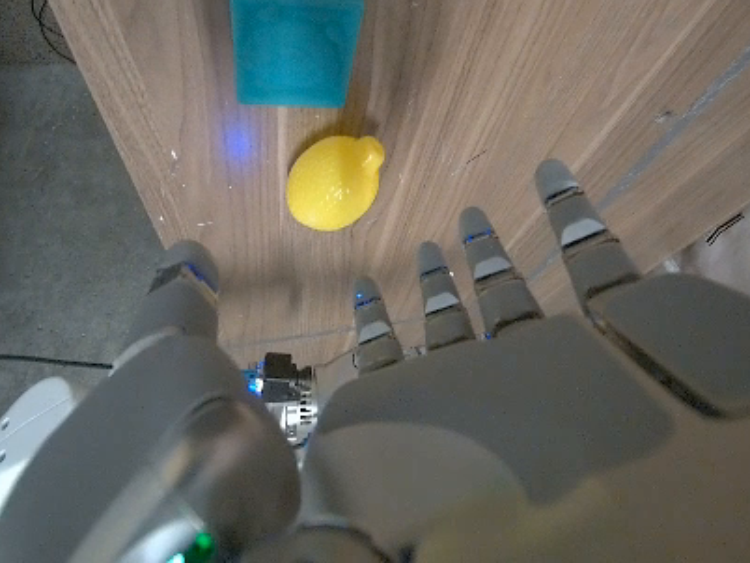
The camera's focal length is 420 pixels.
**0.03 m wide hole, the lemon pass or not**
Nope

**From the camera, how far is the lemon? Report lengths in m. Round it.**
Somewhere near 0.29 m.

